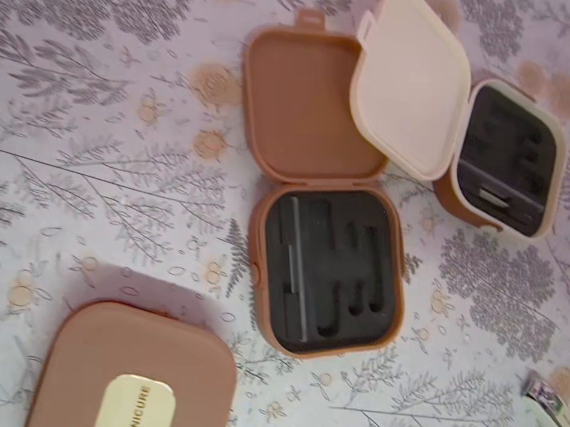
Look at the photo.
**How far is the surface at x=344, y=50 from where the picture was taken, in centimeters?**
It's about 30.8 cm away.

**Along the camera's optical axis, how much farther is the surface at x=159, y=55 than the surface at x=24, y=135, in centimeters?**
That's about 3.9 cm.

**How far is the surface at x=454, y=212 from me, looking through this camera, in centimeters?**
About 33.1 cm from the camera.

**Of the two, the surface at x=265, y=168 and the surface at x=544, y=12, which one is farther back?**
Probably the surface at x=544, y=12.

